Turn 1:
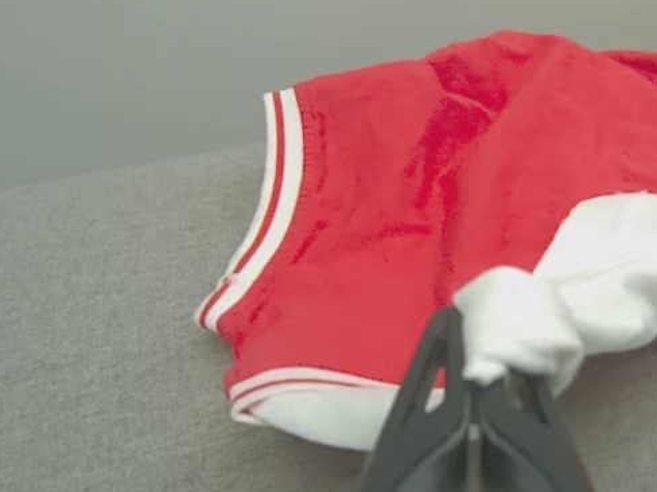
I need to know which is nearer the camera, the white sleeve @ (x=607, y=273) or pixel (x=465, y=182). the white sleeve @ (x=607, y=273)
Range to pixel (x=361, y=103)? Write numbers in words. thirty-one centimetres
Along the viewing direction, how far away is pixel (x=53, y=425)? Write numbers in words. twenty-three centimetres
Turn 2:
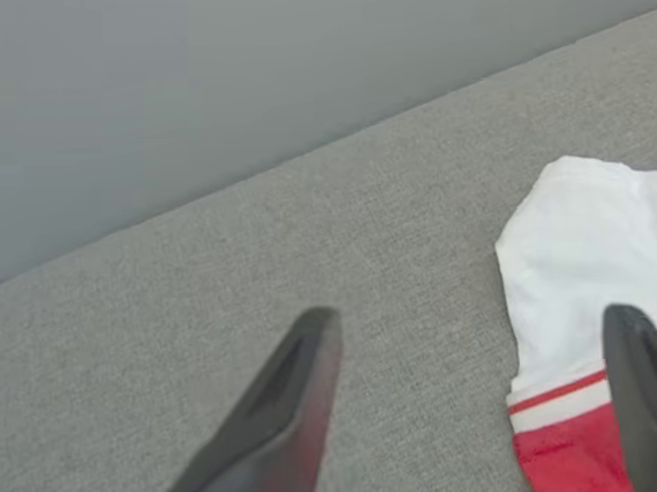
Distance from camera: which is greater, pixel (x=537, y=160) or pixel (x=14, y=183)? pixel (x=14, y=183)
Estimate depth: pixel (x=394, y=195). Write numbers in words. thirty-five centimetres
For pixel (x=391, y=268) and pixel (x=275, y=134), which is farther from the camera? pixel (x=275, y=134)
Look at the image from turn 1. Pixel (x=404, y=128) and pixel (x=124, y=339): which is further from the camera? pixel (x=404, y=128)
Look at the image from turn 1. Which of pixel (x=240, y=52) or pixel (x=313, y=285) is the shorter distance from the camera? pixel (x=313, y=285)
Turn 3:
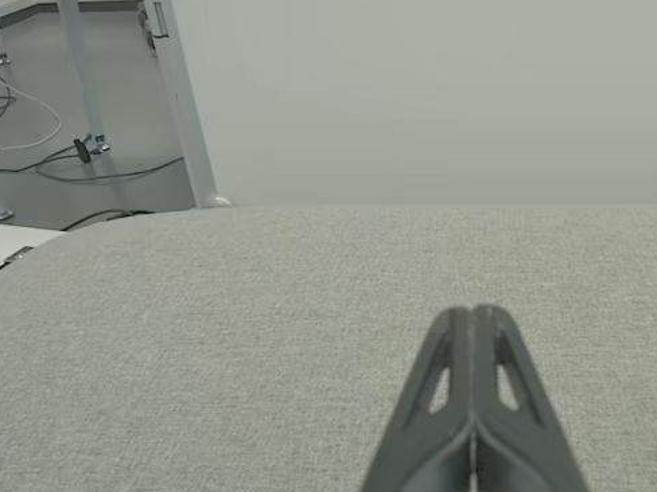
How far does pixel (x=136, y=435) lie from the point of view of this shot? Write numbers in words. thirty-one centimetres
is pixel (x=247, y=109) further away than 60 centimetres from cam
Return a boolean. true
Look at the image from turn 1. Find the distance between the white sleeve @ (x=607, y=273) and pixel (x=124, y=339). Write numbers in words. nineteen centimetres
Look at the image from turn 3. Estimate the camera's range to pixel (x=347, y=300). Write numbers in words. thirty-seven centimetres
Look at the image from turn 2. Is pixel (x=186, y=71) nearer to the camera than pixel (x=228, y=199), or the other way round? pixel (x=228, y=199)
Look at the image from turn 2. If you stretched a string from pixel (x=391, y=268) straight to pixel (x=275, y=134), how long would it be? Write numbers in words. thirty-five centimetres
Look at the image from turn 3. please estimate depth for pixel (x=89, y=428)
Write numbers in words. thirty-two centimetres
